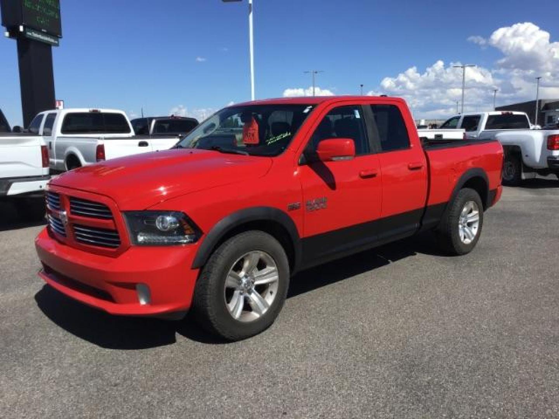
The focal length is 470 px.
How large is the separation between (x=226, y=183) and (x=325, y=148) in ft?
2.89

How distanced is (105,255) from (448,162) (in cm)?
386

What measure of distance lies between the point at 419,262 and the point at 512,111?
39.6 feet

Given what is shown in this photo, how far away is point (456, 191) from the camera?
18.2 feet

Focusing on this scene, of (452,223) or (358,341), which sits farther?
(452,223)

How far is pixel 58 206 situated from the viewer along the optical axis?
370 centimetres

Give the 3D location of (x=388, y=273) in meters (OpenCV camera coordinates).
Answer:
(1.20, 0.70, 5.16)

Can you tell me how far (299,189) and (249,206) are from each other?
524 mm

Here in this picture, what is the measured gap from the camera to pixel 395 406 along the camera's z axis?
9.04 ft

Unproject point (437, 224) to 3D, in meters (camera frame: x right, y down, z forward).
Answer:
(1.86, 0.17, 5.55)

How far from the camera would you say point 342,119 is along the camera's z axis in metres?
4.45

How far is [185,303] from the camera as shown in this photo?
3209 millimetres

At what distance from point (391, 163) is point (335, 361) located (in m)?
2.17

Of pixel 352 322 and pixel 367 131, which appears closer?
pixel 352 322

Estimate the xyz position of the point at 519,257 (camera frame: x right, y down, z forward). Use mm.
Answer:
(2940, 591, 5766)

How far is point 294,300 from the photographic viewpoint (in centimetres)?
440

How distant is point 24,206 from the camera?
841 cm

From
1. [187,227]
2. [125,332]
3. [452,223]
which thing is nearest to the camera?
[187,227]

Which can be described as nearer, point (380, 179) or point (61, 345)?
point (61, 345)

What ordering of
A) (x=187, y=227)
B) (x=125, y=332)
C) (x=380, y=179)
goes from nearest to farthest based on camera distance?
(x=187, y=227), (x=125, y=332), (x=380, y=179)

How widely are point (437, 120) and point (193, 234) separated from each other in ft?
202

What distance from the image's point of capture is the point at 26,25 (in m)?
20.9

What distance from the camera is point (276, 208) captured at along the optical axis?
3.63 metres
